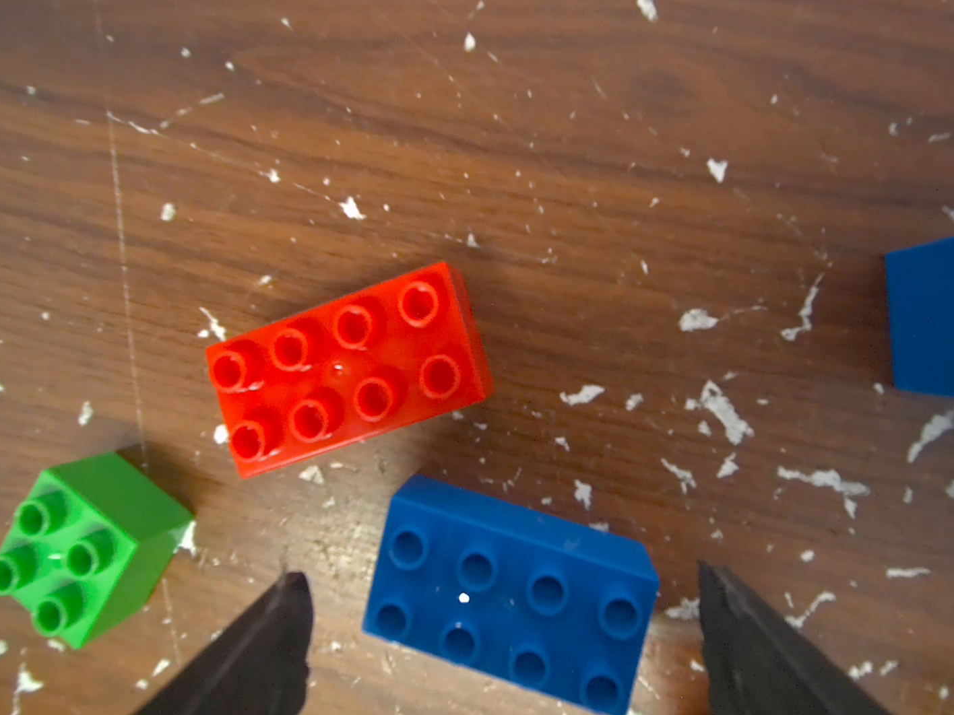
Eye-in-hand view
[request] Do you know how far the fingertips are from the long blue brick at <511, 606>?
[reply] 0.2 inches
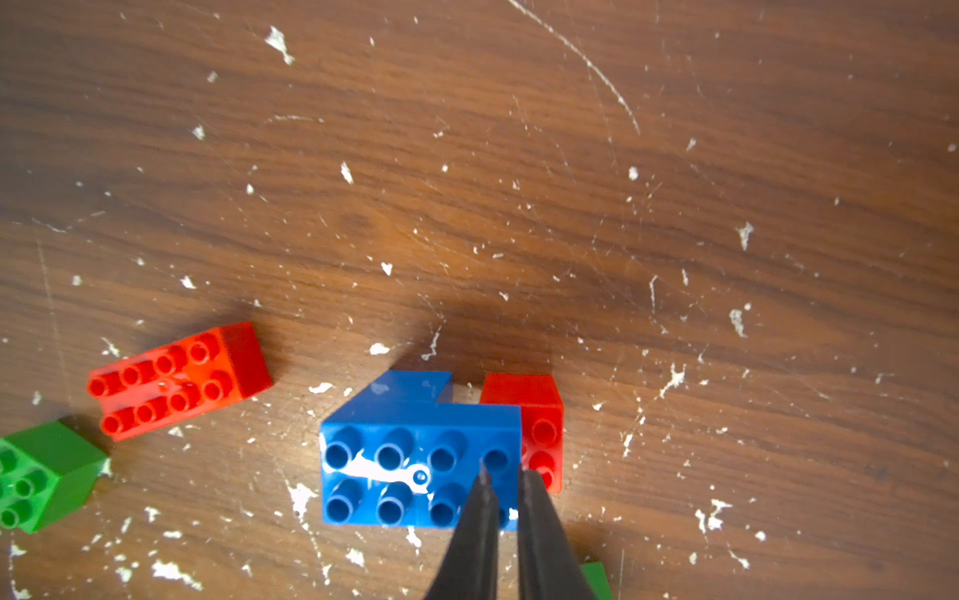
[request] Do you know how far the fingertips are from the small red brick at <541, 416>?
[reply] 1.3 inches
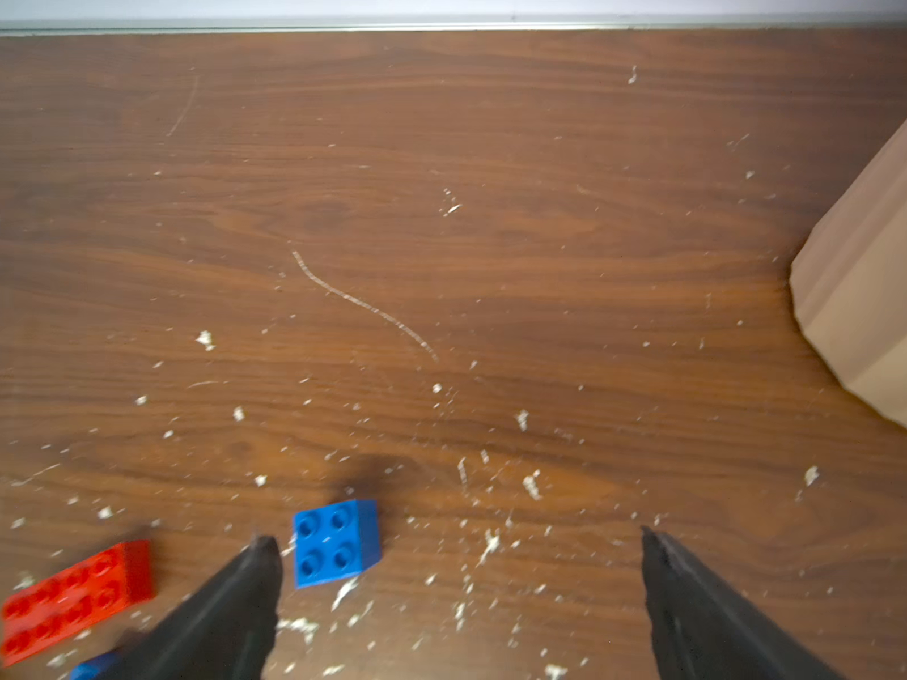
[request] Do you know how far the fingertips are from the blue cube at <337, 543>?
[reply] 4.5 inches
